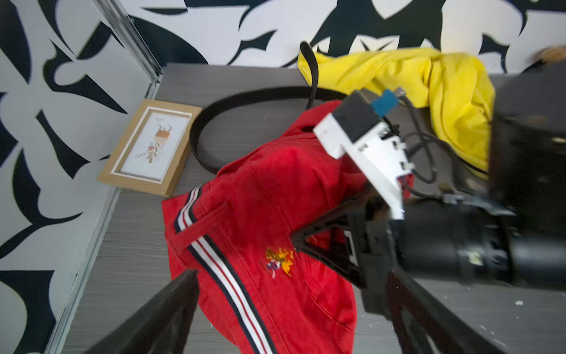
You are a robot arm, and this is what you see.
Input: How far forward of the tool tip is the belt at x=199, y=124, along the tool axis? Measure in millimeters. Roughly is fine. Format: JSON
Output: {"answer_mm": 379}
Input: Q: lateral offset of the belt at x=199, y=124 from the end effector's fingertips. Measure in millimeters. Roughly is fine. Format: JSON Use signs: + is right.
Output: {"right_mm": -199}
